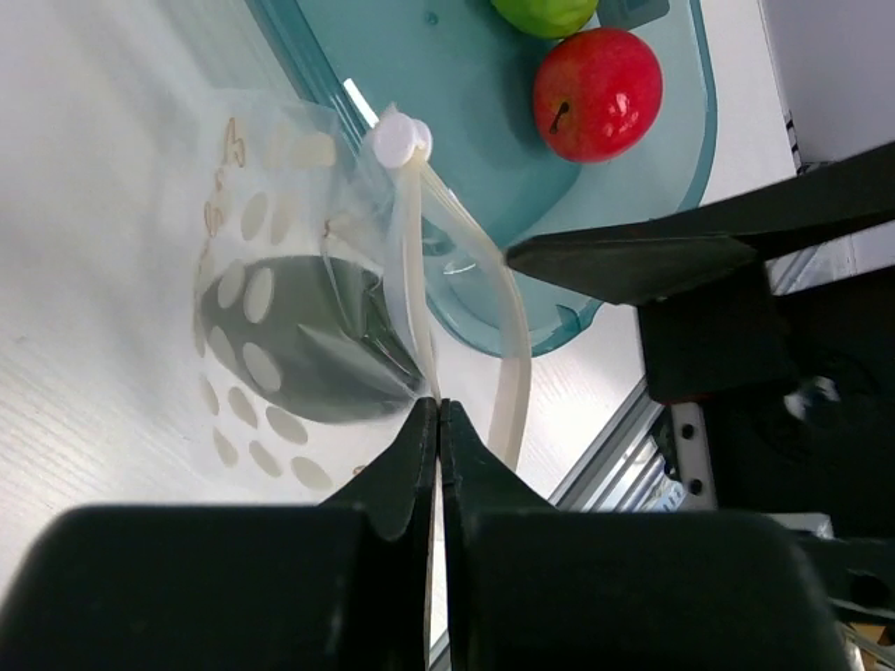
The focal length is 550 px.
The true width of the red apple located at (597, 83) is 8 cm.
